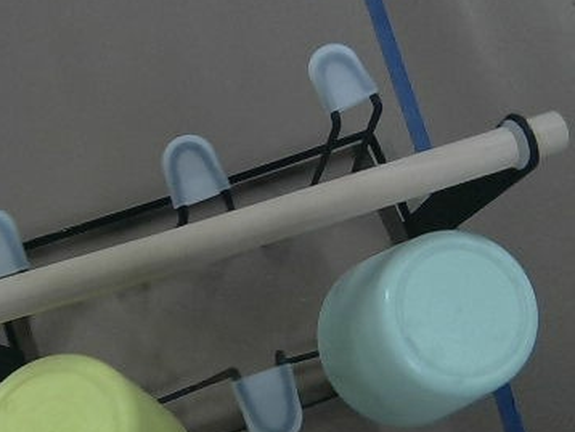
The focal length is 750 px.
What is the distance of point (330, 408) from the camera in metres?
0.404

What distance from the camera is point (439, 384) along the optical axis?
10.01 inches

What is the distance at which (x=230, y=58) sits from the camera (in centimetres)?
45.0

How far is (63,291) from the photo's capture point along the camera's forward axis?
0.747 ft

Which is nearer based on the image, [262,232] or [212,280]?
[262,232]

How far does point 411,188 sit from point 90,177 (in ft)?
0.772

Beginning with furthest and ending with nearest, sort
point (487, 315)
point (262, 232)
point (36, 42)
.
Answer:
point (36, 42) > point (487, 315) > point (262, 232)

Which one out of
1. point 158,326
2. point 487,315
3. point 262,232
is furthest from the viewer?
point 158,326

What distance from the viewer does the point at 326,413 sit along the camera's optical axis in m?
0.403

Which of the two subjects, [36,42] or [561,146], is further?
[36,42]

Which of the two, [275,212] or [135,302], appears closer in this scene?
[275,212]

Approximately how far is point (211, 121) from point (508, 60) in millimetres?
182

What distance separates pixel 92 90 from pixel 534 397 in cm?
30.5

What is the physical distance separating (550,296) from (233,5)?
25.1 cm

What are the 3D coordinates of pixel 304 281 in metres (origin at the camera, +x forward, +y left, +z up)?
(0.417, -0.009, -0.037)

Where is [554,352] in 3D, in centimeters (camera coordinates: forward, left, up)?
(42.0, -14.6, -7.5)

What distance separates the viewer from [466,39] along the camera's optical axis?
1.519 feet

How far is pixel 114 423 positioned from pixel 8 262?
6.6 centimetres

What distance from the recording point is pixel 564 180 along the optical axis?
1.460 feet

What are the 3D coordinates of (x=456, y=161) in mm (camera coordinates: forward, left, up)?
(250, -55, 18)

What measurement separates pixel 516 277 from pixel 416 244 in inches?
1.42

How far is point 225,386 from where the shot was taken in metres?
0.400

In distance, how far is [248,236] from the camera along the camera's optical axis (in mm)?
239
